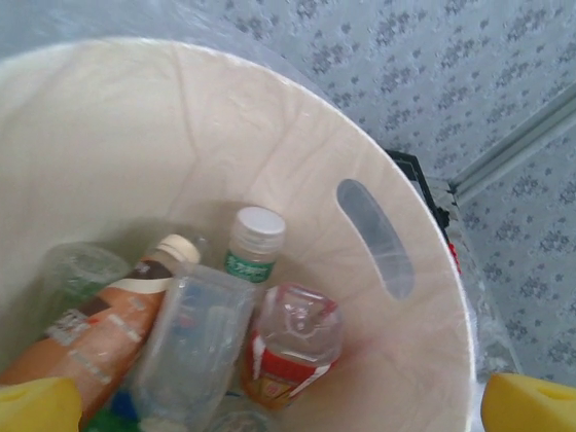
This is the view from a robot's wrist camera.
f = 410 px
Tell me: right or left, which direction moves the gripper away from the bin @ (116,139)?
right
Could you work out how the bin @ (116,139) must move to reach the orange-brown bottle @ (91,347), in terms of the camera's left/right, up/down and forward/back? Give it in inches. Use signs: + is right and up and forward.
-0.5, -5.1, -0.3
